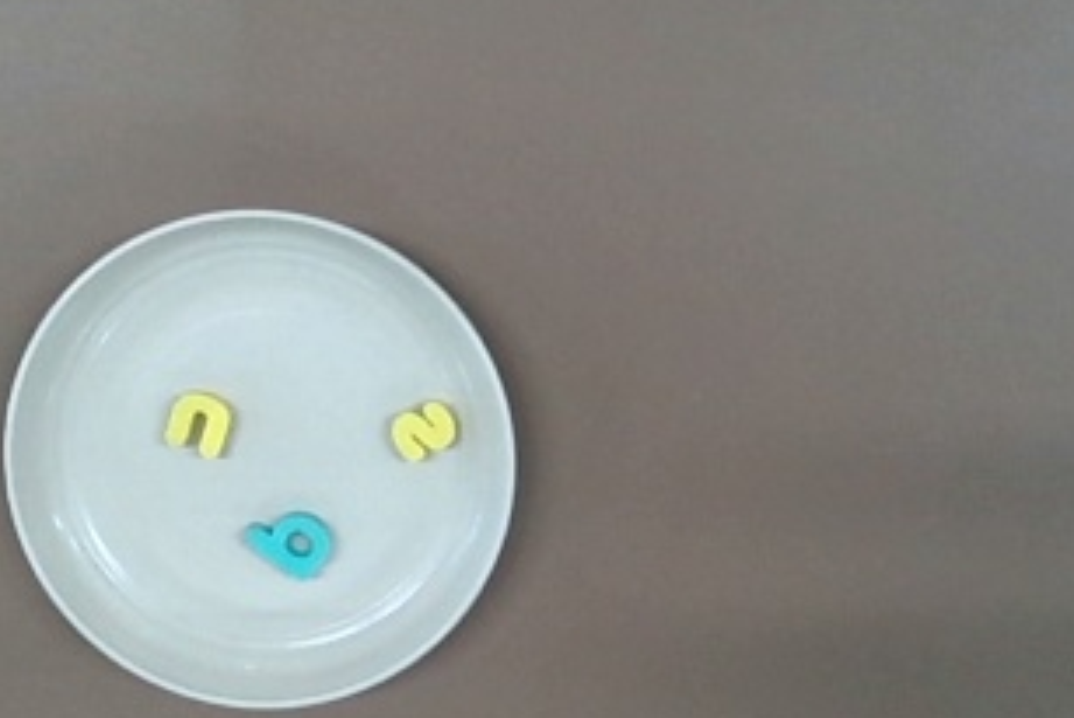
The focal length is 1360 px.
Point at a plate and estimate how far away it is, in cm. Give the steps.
Location: (260, 429)
Opposite edges: (5, 458), (512, 458)
Apparent size = 512 - 5 = 507 px
Actual size: about 19.9 cm
Depth = focal length * actual size / apparent size = 1360 * 19.9 / 507 = 53.4 cm
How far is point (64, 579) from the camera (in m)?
0.546
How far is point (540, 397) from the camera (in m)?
0.544
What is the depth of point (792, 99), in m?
0.519
